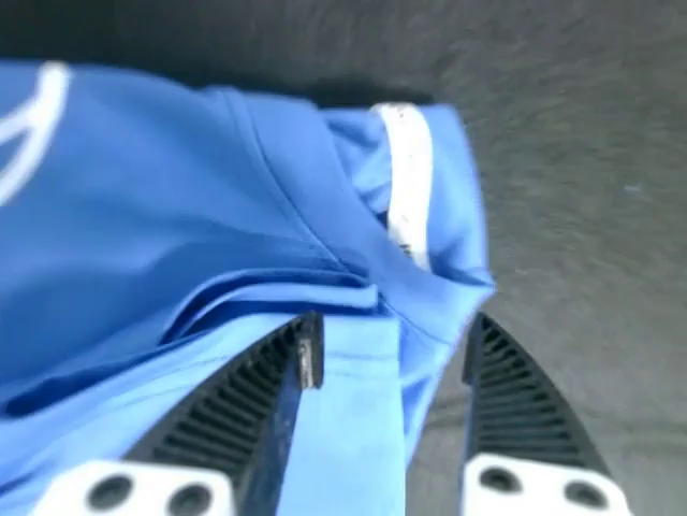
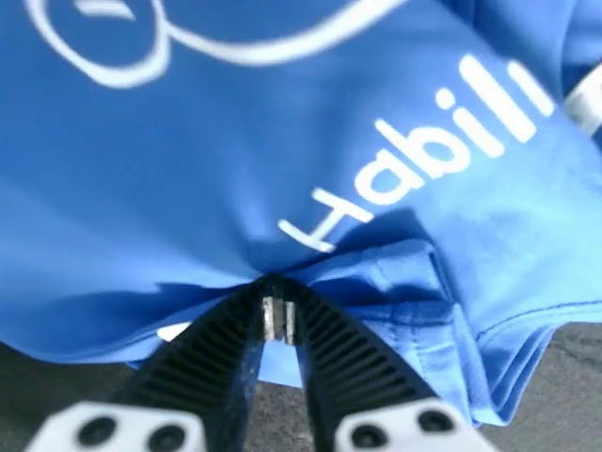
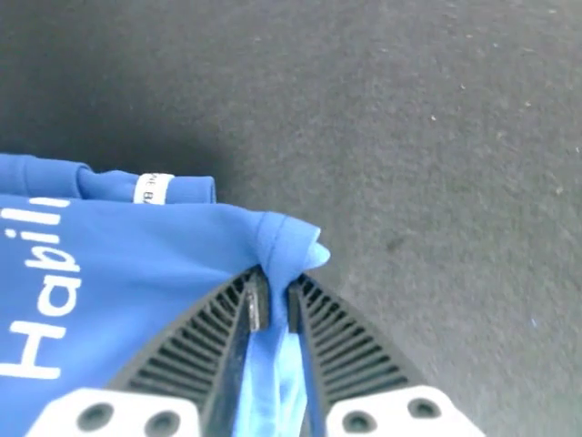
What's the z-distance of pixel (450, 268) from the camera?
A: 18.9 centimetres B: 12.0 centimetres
A
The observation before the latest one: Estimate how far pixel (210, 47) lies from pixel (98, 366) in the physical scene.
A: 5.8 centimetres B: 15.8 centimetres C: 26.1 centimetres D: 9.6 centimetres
B
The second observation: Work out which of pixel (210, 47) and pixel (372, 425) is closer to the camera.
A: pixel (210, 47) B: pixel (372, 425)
B
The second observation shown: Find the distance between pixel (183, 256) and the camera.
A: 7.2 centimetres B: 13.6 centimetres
B
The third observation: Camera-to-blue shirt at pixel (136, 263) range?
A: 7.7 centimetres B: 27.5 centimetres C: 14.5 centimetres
C
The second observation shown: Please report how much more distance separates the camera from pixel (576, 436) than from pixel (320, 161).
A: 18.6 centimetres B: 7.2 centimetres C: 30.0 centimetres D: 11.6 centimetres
B
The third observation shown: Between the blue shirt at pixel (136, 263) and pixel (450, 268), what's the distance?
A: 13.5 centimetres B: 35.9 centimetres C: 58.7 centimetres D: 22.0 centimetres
A
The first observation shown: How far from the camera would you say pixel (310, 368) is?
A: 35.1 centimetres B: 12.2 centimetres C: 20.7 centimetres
B
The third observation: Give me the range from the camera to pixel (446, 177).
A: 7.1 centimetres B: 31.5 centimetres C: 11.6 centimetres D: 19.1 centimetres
D
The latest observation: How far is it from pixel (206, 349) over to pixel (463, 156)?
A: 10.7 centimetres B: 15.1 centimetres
B
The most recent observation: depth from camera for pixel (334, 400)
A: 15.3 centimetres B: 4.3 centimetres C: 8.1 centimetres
C
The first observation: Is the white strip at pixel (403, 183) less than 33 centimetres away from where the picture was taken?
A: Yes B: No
A
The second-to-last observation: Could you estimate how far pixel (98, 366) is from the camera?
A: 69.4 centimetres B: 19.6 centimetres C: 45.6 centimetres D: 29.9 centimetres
B
